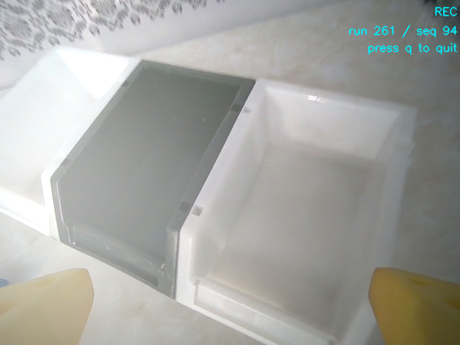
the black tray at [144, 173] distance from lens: 299 mm
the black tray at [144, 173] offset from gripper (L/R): 90 mm left
